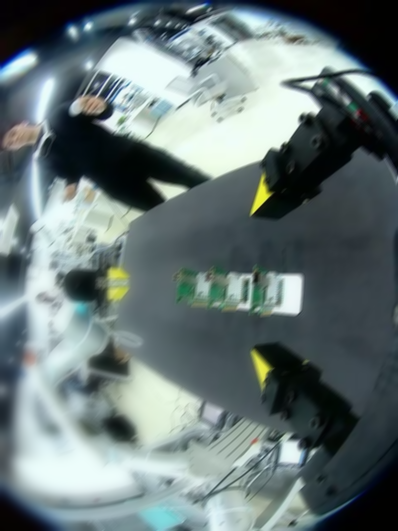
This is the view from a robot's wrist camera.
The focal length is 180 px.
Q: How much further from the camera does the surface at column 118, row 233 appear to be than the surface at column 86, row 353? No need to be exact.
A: 108 in
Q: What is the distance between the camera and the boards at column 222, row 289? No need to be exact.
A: 11 in
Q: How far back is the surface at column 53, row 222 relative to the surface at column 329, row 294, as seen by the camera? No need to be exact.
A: 158 in
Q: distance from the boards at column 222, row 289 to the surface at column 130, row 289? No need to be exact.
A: 23 in
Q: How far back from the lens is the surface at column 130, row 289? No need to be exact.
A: 30 in
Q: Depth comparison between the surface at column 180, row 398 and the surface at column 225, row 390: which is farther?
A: The surface at column 180, row 398
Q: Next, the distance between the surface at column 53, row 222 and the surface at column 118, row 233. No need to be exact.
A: 139 in
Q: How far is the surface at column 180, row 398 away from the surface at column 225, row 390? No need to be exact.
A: 58 in
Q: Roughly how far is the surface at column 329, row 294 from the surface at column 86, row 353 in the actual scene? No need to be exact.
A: 25 in
